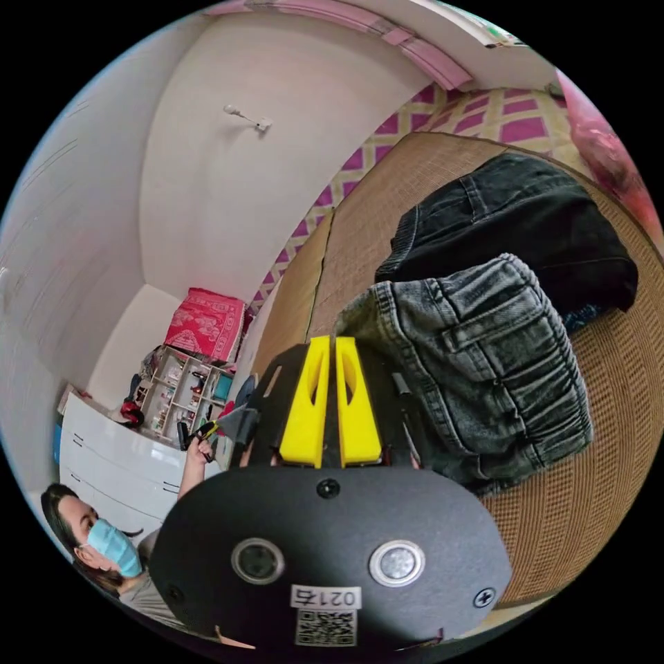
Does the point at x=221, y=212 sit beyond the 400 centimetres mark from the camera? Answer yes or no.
No
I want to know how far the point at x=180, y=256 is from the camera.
200.4 centimetres.
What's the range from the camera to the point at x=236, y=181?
The camera is 132.9 centimetres from the point at x=236, y=181.
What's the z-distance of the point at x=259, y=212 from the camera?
About 160.5 centimetres from the camera.
